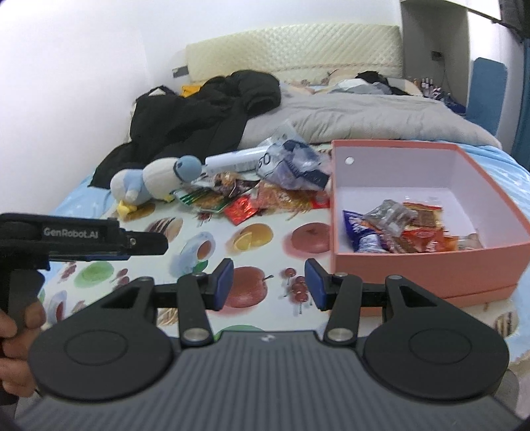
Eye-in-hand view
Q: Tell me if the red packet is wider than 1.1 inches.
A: Yep.
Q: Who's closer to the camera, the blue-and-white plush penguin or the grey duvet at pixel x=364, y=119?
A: blue-and-white plush penguin
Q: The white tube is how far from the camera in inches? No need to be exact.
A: 26
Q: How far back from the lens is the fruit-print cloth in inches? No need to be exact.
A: 18
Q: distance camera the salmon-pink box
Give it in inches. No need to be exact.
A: 9
